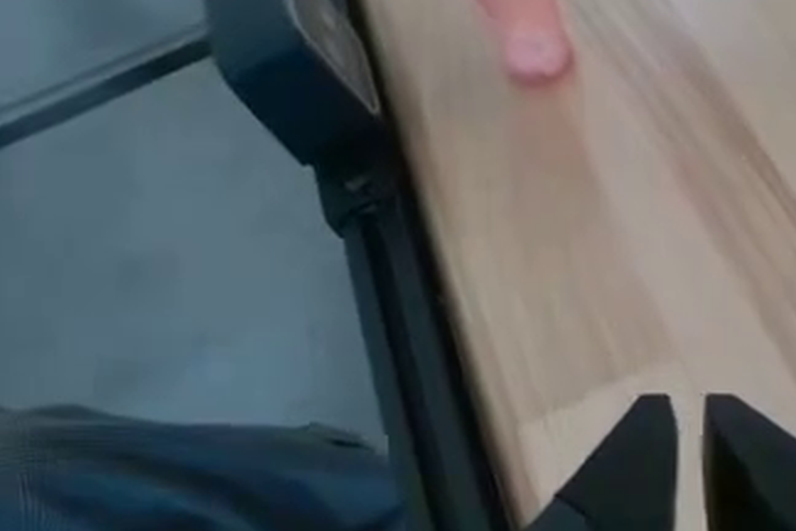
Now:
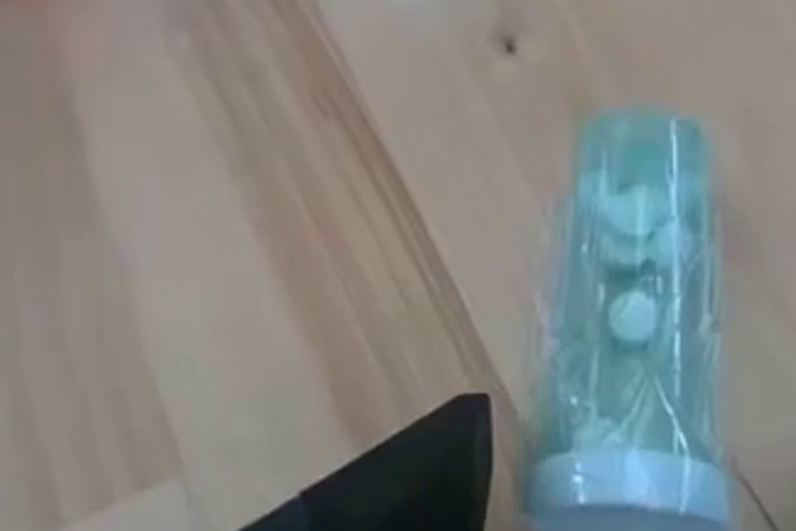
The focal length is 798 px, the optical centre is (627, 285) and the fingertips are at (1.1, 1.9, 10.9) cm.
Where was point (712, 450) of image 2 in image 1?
out of view
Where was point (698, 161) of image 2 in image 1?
out of view
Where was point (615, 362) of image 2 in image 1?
out of view
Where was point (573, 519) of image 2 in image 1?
out of view
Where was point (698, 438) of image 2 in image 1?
out of view
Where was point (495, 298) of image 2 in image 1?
out of view
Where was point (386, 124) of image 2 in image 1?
[772, 150]
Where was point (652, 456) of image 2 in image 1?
out of view
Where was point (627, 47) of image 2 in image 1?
out of view
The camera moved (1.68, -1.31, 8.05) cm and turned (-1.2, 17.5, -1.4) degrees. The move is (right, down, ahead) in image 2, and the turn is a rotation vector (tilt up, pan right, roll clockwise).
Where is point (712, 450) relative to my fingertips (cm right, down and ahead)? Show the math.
Same point in image 1: out of view, so can't triangulate
Depth ≈ 9.9 cm
Right of the camera = (x - centre x) * depth / focal length = (712 - 627) * 9.9 / 798 = 1.1 cm
Down from the camera = (y - centre y) * depth / focal length = (450 - 285) * 9.9 / 798 = 2.0 cm
From the fingertips = (right, down, depth) - fingertips = (1.1, 2.0, 9.9) - (1.1, 1.9, 10.9) = (0.0, 0.1, -1.0) cm
Between the fingers? yes
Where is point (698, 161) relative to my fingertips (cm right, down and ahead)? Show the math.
Same point in image 1: out of view, so can't triangulate
Depth ≈ 12.8 cm
Right of the camera = (x - centre x) * depth / focal length = (698 - 627) * 12.8 / 798 = 1.1 cm
Down from the camera = (y - centre y) * depth / focal length = (161 - 285) * 12.8 / 798 = -2.0 cm
From the fingertips = (right, down, depth) - fingertips = (1.1, -2.0, 12.8) - (1.1, 1.9, 10.9) = (0.0, -3.9, 1.9) cm
Between the fingers? no
